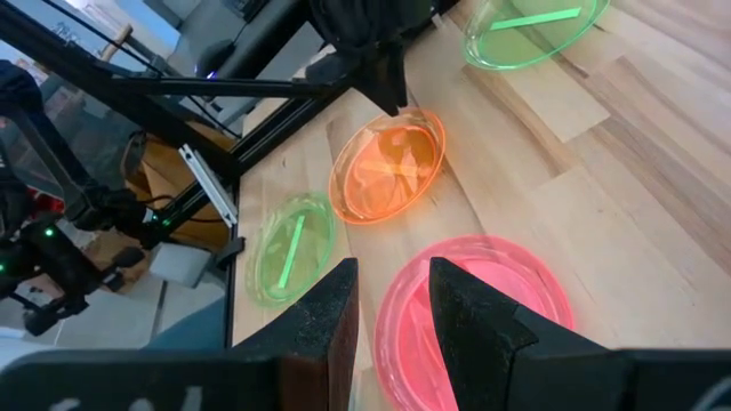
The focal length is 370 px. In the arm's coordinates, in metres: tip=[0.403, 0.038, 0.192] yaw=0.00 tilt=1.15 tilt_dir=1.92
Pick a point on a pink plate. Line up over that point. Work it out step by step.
Pink plate: at (516, 281)
Spot straight below the gripper: (564, 394)
Gap right in the picture ≈ -0.009 m
Gap up in the picture ≈ 0.080 m
Picture right, in the arm's axes = (cos(yaw), sin(yaw)) = (cos(0.00), sin(0.00)) = (1.000, 0.000)
Picture up, in the arm's axes = (-sin(yaw), cos(yaw)) = (0.000, 1.000)
Move = gap right × picture right + gap up × picture up = -0.009 × (1.000, 0.000) + 0.080 × (0.000, 1.000) = (-0.009, 0.080) m
New position = tip + move = (0.403, 0.038) + (-0.009, 0.080) = (0.394, 0.118) m
Distance to move = √((-0.009)² + 0.080²) = 0.081 m
Lined up to begin with (within 0.02 m)? 0.081 ≥ 0.02, so no
